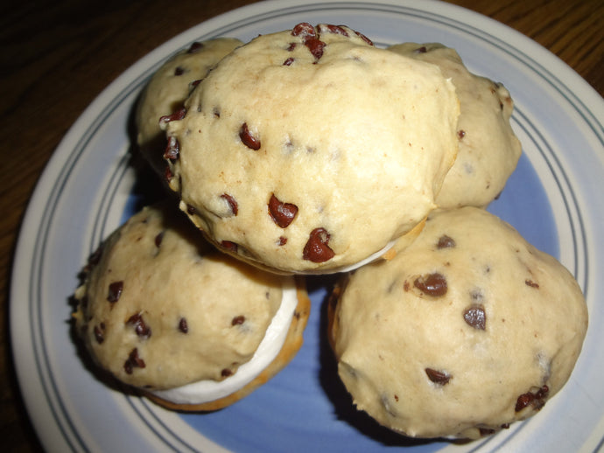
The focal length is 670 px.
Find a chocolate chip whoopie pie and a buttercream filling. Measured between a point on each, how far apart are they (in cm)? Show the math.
Chocolate chip whoopie pie: at (312, 149), depth ≈ 15.3 cm
Buttercream filling: at (248, 367), depth ≈ 20.4 cm
Difference across the image ≈ 6.3 cm
Depth difference = 20.4 - 15.3 = 5.1 cm
Straight-line distance = √(difference across the image² + depth difference²) = √(6.3² + 5.1²) = 8.1 cm
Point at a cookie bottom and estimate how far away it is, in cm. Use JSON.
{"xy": [267, 372], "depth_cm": 21.0}
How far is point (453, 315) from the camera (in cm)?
17.7
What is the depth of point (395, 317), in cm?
18.2
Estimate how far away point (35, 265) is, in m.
0.237
